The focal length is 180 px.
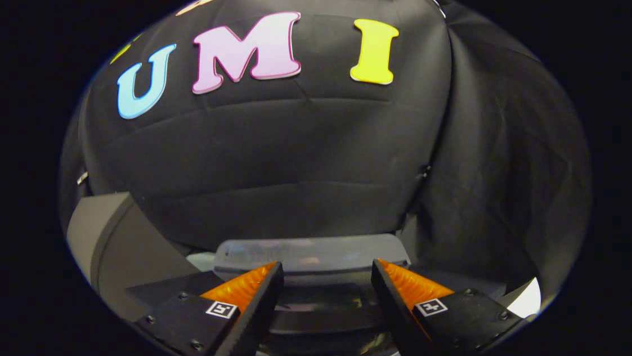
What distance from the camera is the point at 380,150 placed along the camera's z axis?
2.085 feet

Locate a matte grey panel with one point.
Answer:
(112,246)

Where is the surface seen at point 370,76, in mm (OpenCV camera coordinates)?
(166, -379, 489)

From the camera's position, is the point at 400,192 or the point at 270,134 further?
the point at 400,192

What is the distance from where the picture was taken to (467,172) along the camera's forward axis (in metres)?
0.52

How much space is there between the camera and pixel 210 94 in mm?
454

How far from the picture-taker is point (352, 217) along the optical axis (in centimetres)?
78.4

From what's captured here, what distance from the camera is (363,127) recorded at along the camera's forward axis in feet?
1.92

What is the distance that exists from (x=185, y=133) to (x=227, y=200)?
1.090 feet

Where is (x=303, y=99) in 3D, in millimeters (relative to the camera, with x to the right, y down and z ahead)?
(-41, -276, 516)

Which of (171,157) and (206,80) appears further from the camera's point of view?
(171,157)

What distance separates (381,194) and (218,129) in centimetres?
68.6

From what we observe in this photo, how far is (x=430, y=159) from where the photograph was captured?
26.74 inches

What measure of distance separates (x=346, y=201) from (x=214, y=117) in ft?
2.00

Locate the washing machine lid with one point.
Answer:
[309, 255]

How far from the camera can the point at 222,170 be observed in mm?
594

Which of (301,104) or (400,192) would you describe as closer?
(301,104)

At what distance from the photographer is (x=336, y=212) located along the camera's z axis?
29.81 inches

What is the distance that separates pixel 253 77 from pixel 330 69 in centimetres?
23.1
